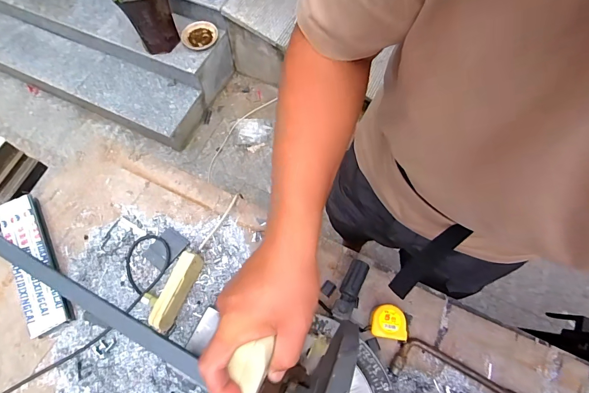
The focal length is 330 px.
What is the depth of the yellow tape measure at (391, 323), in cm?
68.0
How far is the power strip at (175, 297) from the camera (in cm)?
70.2
